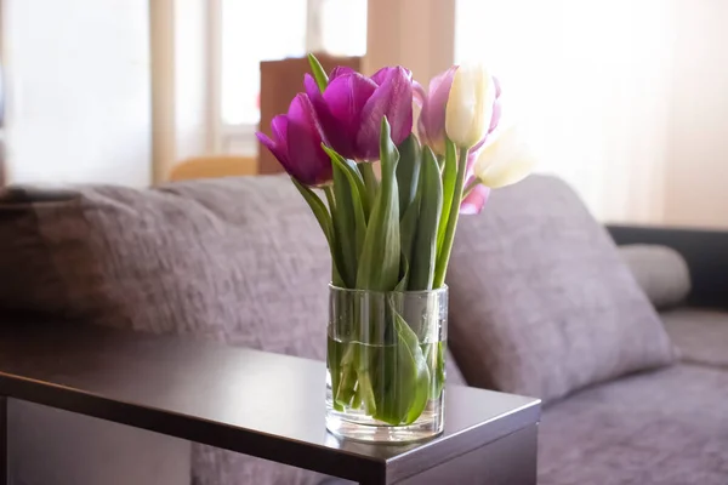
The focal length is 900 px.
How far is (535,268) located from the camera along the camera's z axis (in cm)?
159

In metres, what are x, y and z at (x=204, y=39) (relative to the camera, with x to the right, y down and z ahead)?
(-0.89, -1.13, 4.97)

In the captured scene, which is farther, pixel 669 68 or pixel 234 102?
pixel 234 102

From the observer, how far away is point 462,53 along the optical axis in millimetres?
2793

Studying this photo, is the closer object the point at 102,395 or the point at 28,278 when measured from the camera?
the point at 102,395

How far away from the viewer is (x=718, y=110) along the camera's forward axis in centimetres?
275

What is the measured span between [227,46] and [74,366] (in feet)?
14.1

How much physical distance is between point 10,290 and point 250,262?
0.98ft

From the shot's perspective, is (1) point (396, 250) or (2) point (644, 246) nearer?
(1) point (396, 250)

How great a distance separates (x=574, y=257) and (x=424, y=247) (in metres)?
1.08

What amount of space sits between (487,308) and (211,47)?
3861mm

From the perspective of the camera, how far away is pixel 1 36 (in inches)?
159

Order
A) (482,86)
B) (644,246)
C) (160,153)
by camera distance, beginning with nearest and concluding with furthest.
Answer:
(482,86) → (644,246) → (160,153)

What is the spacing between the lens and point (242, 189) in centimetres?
127

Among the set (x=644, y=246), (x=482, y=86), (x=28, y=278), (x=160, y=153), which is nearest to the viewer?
(x=482, y=86)

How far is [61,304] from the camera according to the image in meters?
1.08

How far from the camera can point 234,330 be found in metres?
1.08

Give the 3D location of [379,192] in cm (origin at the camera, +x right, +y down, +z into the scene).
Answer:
(1, -4, 65)

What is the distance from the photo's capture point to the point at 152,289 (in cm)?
105

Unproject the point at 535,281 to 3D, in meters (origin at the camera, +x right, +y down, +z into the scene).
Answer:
(0.30, 0.07, 1.57)

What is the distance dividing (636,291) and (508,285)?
387mm

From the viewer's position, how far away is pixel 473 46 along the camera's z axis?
9.16 ft

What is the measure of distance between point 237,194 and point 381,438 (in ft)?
2.15
